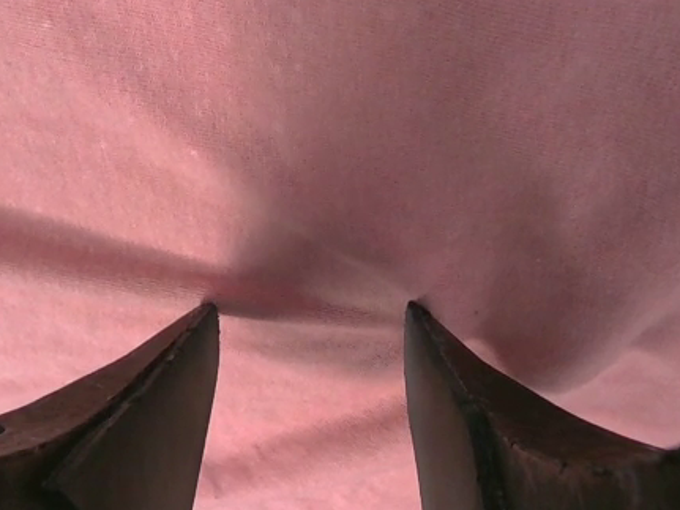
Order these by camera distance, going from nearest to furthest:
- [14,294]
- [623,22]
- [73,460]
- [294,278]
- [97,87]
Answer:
[73,460], [623,22], [97,87], [294,278], [14,294]

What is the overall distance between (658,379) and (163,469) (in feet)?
0.38

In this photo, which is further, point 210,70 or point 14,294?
point 14,294

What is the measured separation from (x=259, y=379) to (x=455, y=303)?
0.213ft

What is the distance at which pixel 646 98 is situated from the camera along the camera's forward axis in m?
0.10

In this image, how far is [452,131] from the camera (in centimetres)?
11.2

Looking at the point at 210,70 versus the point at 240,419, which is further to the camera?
the point at 240,419

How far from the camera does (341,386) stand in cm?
17.2

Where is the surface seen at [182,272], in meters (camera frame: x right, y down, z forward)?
(-0.038, 0.004, 0.151)

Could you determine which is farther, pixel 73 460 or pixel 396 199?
pixel 396 199

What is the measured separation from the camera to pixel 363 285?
0.14 meters

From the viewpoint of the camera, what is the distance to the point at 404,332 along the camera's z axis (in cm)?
14.8

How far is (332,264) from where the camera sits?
0.14 metres

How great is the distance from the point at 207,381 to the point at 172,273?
0.03 meters

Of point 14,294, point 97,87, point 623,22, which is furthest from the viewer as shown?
point 14,294

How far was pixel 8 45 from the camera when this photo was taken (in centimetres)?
11.5

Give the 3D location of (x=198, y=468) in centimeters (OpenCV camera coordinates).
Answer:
(-3.0, 4.4, 12.9)

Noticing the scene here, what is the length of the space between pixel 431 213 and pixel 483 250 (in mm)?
14

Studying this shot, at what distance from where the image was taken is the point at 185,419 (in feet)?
0.39

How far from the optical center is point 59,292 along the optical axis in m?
0.17

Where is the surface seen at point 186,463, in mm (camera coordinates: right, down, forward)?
(-30, 40, 120)

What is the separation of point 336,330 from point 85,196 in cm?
6.7

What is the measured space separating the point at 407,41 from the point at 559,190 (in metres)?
0.04
